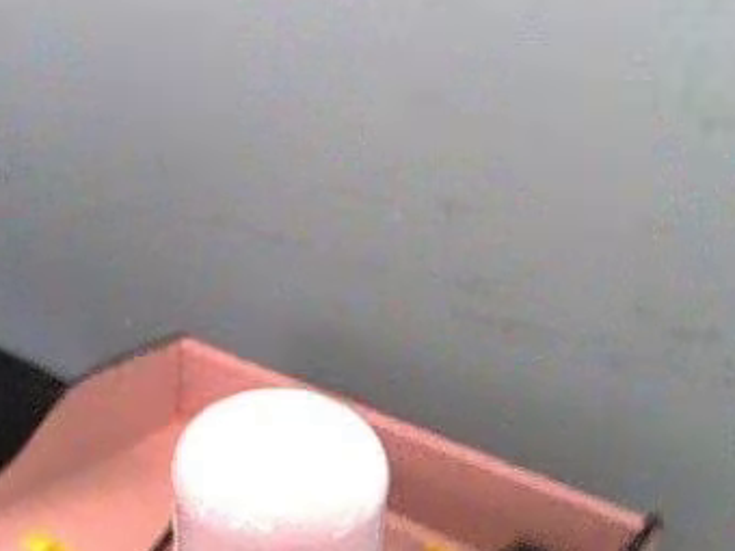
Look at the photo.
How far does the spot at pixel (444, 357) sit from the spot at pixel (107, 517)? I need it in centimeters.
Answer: Approx. 21.4 centimeters.
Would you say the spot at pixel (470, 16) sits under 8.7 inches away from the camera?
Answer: No.
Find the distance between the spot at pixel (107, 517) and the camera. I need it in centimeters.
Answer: Approx. 40.9 centimeters.
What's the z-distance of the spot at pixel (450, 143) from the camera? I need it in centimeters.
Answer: Approx. 47.1 centimeters.
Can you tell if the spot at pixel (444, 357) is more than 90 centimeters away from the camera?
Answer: No.
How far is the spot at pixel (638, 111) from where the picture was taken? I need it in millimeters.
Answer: Approx. 416 millimeters.
